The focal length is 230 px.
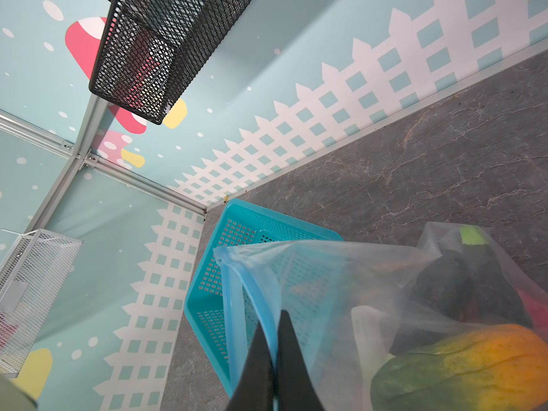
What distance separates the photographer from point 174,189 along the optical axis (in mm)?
850

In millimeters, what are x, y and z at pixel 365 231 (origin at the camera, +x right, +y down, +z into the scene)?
(159, 41, 400)

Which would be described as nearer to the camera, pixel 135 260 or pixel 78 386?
pixel 78 386

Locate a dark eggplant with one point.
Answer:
(468, 281)

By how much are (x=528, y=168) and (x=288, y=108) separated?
384mm

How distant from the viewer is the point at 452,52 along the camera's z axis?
36.2cm

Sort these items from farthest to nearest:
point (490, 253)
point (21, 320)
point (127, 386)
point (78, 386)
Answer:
point (127, 386), point (78, 386), point (21, 320), point (490, 253)

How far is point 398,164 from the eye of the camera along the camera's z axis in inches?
15.73

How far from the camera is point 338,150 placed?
1.669 ft

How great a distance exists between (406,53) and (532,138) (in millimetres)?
208

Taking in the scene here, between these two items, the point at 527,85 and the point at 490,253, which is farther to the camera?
the point at 527,85

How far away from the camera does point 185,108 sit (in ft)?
1.723

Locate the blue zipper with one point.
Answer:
(233, 302)

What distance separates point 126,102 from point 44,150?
1.923ft

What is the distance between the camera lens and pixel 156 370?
0.720 metres

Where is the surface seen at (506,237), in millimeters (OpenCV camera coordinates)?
(276, 36, 271)

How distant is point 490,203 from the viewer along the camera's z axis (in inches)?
11.50

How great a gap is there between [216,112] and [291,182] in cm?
23.8

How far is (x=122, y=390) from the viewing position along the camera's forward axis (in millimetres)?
655
